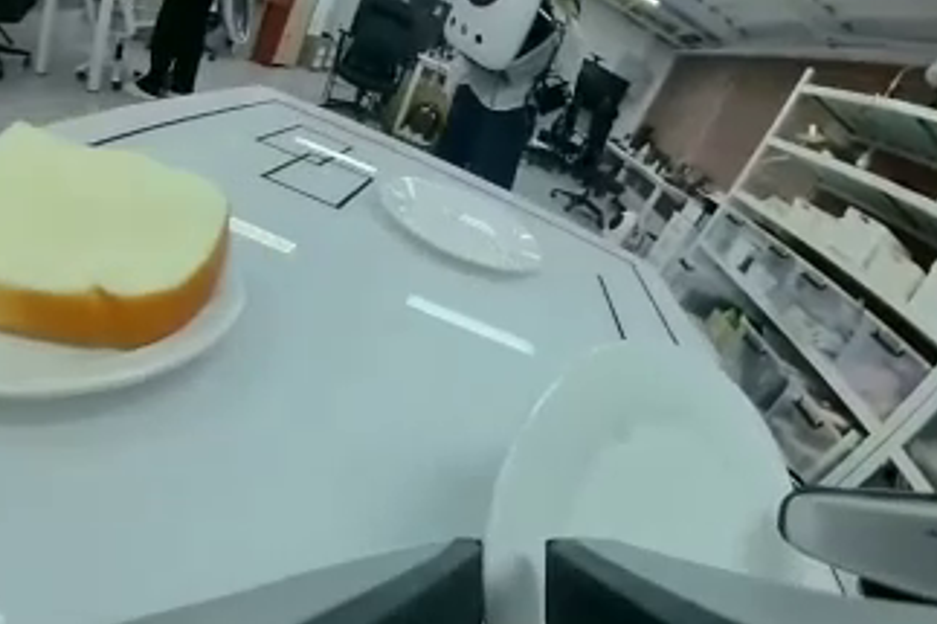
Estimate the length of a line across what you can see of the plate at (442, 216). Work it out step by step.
Real size ≈ 15.7 cm
Edge pixels: (380, 189), (540, 257)
Size in pixels = √((540 - 380)² + (257 - 189)²) = 174 px
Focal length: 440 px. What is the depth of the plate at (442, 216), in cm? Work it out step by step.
Depth = focal length × real size / size in pixels = 440 × 15.7 / 174 = 39.7 cm
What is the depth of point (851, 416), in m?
1.609
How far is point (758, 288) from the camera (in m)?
2.398
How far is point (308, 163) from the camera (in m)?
0.350
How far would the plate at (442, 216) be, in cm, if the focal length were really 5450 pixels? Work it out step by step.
Depth = focal length × real size / size in pixels = 5450 × 15.7 / 174 = 491.8 cm
